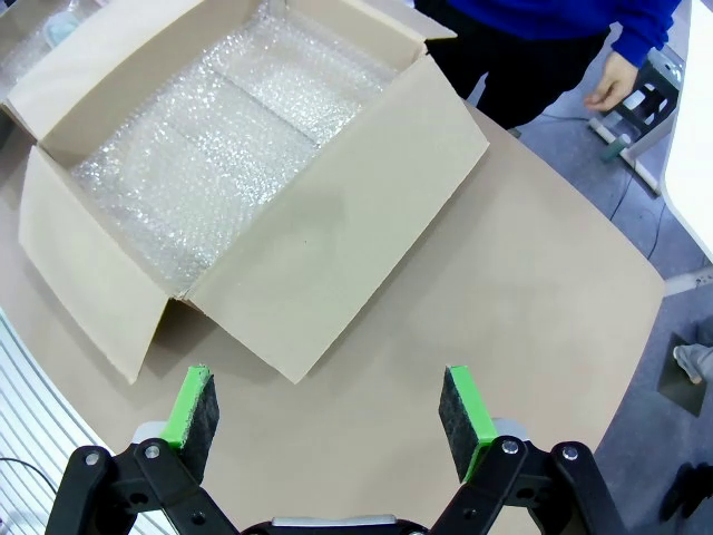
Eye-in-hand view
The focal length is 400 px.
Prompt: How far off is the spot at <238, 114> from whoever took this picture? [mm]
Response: about 437 mm

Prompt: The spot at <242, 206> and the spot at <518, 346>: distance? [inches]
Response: about 13 in

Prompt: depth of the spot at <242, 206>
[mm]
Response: about 411 mm

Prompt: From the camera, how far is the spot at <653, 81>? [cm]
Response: about 134 cm

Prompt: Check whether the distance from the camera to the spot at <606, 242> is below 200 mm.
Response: no

